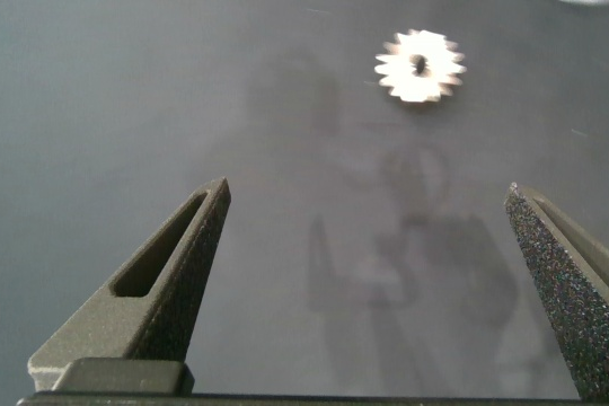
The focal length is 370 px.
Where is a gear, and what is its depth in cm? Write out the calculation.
Position in the image: (421, 67)
Edge pixels: (414, 101), (427, 30)
Size in the image = √((427 - 414)² + (101 - 30)²) = 72 px
Real size ≈ 4.3 cm
Distance from the camera = focal length × real size / size in the image = 370 × 4.3 / 72 = 22.1 cm
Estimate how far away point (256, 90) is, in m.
0.254
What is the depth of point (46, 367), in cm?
6.3
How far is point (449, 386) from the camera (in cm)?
22.9
